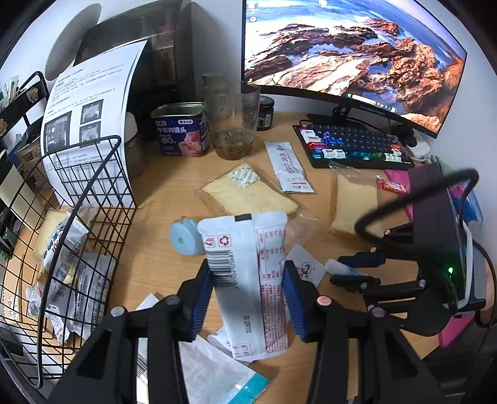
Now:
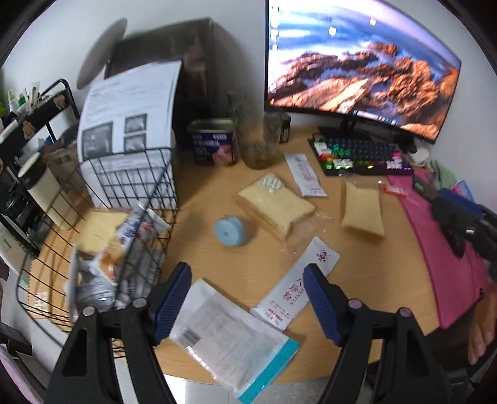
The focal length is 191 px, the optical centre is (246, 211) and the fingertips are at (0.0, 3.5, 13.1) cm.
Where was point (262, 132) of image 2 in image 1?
[234, 115]
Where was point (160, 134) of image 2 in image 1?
[114, 121]
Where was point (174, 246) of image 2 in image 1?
[128, 252]
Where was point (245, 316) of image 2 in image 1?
[201, 343]
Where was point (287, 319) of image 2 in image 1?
[254, 348]
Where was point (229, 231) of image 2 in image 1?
[183, 237]
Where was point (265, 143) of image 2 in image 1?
[238, 128]
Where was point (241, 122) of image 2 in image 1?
[209, 104]
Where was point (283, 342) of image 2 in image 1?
[248, 377]
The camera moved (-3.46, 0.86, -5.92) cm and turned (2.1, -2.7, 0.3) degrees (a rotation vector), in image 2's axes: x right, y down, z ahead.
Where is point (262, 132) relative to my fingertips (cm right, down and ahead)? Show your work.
Match in image 1: (234, 115)
Lens distortion: too large to triangulate
Estimated depth: about 31.5 cm
Right of the camera: about 3.0 cm
Down from the camera: about -13.9 cm
Offset = (right, down, depth) - fingertips = (3.0, -13.9, 31.5) - (0.0, 3.5, 13.1) = (3.0, -17.4, 18.4) cm
Would the fingertips close on that exact spot? no
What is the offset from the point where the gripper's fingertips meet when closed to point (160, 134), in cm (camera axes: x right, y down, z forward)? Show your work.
Match in image 1: (114, 121)
Lens distortion: too large to triangulate
Estimated depth: about 26.6 cm
Right of the camera: about -13.8 cm
Down from the camera: about -12.5 cm
Offset = (right, down, depth) - fingertips = (-13.8, -12.5, 26.6) - (0.0, 3.5, 13.1) = (-13.8, -16.0, 13.5) cm
Would the fingertips close on that exact spot? no
